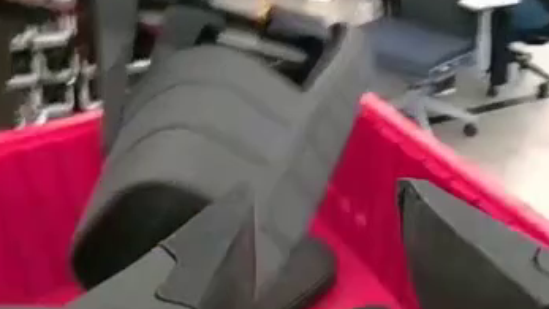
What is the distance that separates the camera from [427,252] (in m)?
0.090

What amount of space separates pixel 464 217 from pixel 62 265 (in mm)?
539

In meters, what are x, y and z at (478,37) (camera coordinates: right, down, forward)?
(0.920, -0.528, 2.247)

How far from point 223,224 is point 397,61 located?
7.145 ft

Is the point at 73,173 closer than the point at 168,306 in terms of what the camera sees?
No

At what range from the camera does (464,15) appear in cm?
227.9

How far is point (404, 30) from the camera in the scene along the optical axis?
2.407 metres

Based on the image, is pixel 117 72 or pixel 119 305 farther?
pixel 117 72

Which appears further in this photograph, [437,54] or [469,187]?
[437,54]

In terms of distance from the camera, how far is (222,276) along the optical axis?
6.9cm

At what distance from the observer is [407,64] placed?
2.135m

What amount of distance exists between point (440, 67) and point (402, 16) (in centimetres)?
44.8

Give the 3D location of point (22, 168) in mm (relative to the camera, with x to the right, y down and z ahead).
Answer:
(-234, 13, 477)

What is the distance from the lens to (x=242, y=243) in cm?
8.3

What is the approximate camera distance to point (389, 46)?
2235 mm

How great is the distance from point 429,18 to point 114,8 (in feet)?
7.707

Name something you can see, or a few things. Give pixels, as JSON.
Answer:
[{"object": "held slide", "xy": [206, 135]}]

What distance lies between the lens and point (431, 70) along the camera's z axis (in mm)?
2114
